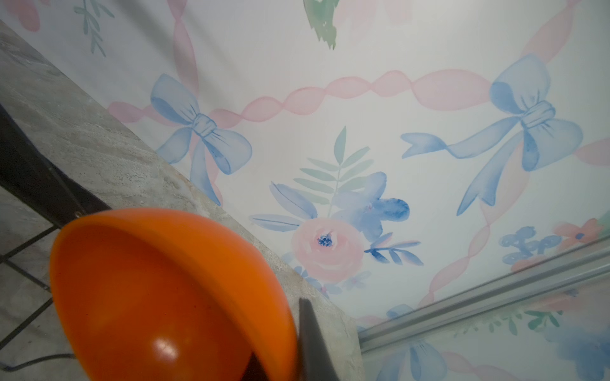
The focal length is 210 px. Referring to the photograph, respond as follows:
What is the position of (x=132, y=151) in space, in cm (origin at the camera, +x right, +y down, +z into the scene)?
(-19.8, -4.7, 27.0)

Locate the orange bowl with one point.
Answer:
(158, 297)

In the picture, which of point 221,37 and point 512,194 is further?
point 512,194

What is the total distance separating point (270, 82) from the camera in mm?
257

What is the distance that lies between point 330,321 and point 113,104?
0.47m

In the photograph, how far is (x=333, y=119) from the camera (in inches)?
10.72

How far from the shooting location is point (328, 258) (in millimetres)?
384

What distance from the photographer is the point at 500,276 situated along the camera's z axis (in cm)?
36.9

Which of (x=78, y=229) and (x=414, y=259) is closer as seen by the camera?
(x=78, y=229)

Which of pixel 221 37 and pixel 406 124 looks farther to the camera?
pixel 406 124

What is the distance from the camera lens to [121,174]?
245 mm

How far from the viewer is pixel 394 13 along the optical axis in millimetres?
219

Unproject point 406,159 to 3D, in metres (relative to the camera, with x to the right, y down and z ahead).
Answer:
(0.161, -0.040, 0.289)

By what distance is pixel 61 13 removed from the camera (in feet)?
0.78

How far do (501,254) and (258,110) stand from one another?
0.44 meters

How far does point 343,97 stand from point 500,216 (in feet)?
0.96

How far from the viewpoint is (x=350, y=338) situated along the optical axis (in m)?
0.41

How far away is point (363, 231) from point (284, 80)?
247 millimetres
